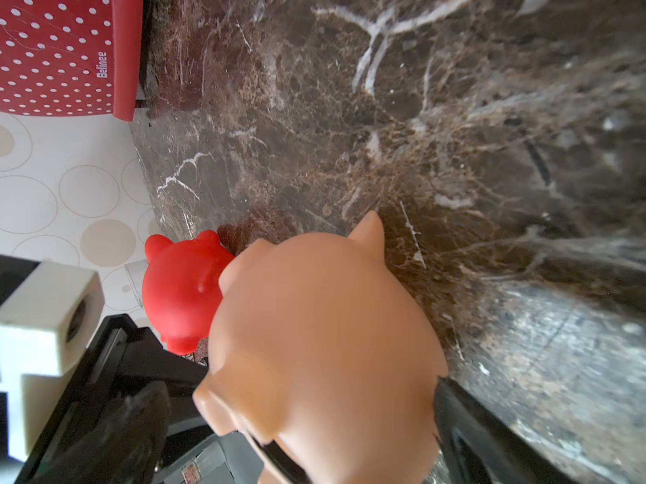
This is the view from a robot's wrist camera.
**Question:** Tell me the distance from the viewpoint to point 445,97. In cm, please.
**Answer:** 11.6 cm

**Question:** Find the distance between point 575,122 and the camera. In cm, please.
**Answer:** 9.3 cm

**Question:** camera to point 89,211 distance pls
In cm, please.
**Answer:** 54.7 cm

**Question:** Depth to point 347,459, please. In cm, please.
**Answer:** 9.2 cm

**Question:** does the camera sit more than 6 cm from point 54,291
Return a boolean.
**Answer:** true

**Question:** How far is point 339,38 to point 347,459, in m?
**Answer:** 0.173 m

